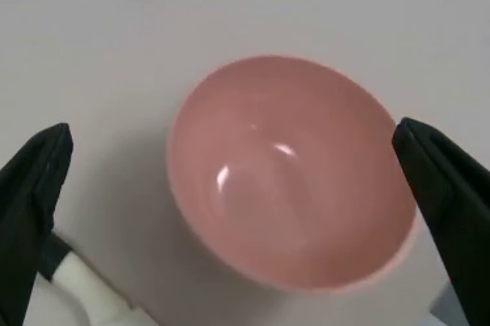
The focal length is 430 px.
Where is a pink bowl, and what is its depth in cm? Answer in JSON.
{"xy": [292, 194], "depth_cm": 31.6}
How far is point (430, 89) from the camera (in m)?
0.394
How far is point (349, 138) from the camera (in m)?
0.292
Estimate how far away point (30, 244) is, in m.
0.098
